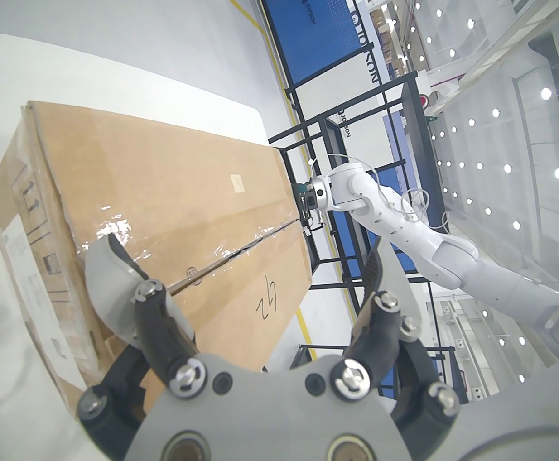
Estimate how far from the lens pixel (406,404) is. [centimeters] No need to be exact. 7 centimeters
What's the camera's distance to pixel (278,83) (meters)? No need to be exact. 2.63 meters
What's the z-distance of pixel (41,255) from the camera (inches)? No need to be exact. 4 inches
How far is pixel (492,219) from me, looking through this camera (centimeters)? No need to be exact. 401 centimeters
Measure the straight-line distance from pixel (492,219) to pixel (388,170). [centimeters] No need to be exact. 300 centimeters
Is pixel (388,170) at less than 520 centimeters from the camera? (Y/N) Y
